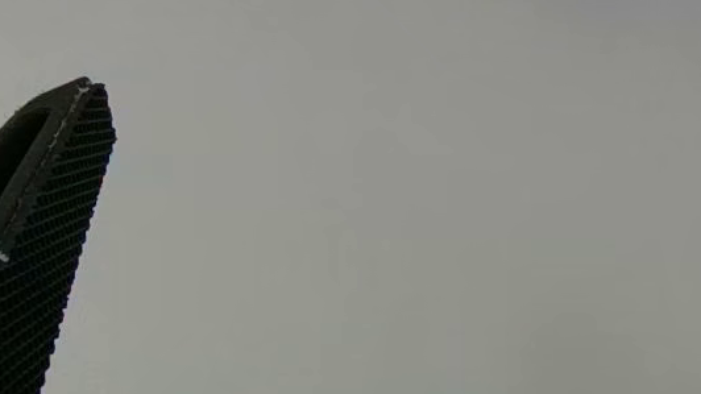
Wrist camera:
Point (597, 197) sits 315 millimetres from the camera.
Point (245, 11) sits 413 millimetres from the camera.
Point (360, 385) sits 257 millimetres from the camera.
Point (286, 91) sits 363 millimetres from the camera.
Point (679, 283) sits 284 millimetres from the camera.
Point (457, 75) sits 373 millimetres from the camera.
